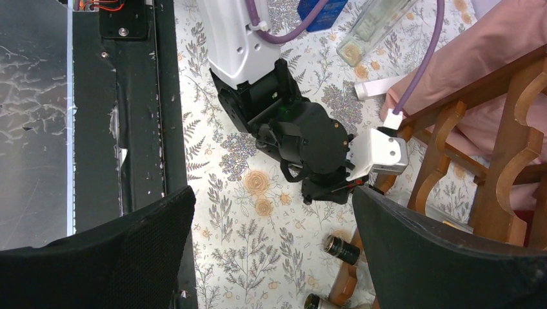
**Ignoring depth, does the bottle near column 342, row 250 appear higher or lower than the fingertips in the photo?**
lower

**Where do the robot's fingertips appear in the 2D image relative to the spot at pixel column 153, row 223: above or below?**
above

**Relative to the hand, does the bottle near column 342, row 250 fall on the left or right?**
right

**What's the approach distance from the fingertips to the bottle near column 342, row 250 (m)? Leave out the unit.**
0.081

